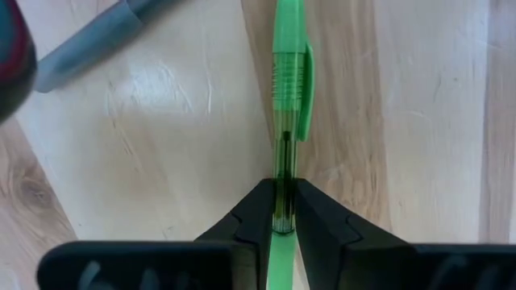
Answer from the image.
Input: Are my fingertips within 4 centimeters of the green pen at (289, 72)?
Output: No
